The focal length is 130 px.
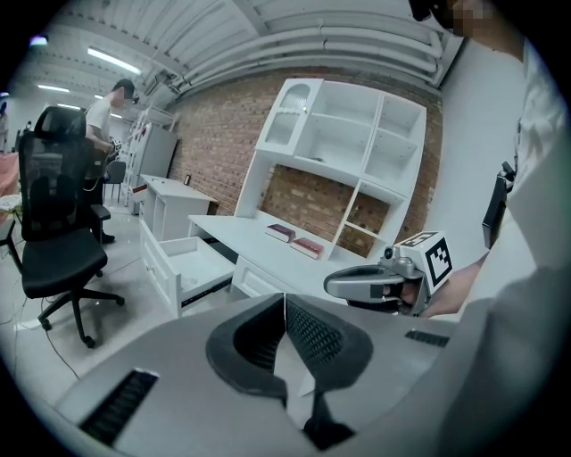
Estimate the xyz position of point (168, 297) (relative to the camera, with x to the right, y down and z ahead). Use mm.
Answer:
(-386, 228, 332)

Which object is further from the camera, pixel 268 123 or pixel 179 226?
pixel 179 226

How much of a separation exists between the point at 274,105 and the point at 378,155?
824 mm

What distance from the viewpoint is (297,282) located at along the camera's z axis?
1.475 feet

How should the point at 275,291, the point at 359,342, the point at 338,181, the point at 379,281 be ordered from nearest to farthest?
the point at 359,342 < the point at 379,281 < the point at 275,291 < the point at 338,181

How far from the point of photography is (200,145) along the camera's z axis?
1537 millimetres

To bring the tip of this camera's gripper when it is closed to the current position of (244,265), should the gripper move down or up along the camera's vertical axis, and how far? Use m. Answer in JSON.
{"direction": "down", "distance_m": 0.091}

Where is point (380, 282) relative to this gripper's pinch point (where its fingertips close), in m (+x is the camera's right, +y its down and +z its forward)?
(0.110, 0.013, 0.030)

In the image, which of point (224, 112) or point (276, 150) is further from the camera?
point (224, 112)

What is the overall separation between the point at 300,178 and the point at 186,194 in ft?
3.68

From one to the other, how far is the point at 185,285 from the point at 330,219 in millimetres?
985

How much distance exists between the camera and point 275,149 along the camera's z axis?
2.597 feet

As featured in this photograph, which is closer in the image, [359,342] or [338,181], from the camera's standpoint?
[359,342]

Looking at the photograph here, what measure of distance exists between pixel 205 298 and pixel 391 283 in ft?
1.86

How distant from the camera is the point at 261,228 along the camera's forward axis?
918 mm

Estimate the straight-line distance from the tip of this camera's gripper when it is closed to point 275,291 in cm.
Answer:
39.4

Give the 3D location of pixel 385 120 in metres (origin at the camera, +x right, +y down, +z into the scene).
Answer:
(0.726, -0.781, 0.684)

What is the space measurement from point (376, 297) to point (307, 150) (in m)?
1.01

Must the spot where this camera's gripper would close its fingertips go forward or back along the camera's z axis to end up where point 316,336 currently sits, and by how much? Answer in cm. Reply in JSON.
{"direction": "back", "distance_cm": 4.2}

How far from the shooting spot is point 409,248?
0.527ft

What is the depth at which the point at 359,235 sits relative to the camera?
0.93m

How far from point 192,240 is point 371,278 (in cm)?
81.8

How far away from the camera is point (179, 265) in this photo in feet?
1.77

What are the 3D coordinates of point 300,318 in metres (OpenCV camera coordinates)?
(0.011, 0.065, 0.087)

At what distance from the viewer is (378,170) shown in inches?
30.98

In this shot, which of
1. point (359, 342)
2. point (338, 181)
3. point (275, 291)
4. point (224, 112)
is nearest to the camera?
point (359, 342)

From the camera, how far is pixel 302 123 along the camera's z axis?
710 mm
